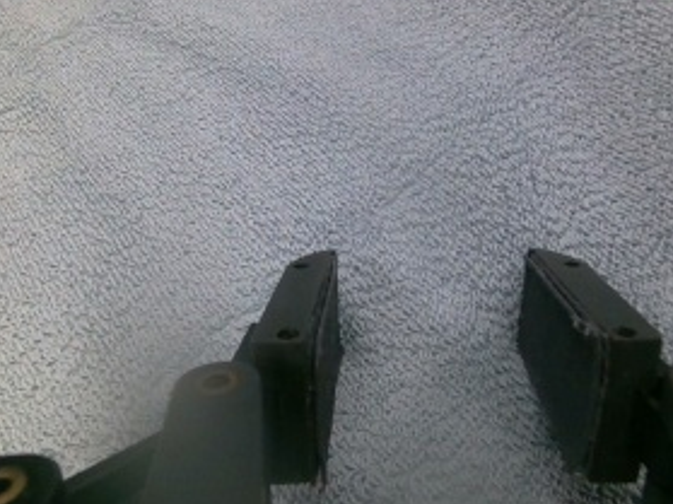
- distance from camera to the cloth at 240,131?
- 6 in
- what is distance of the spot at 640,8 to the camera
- 5 in
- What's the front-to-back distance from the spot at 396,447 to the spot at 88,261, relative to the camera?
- 2 in
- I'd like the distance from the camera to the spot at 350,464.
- 4 in
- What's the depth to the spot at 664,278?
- 4 in
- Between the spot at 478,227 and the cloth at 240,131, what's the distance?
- 3 in
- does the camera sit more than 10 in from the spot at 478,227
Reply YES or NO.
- NO
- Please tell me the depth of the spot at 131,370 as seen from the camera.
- 4 in
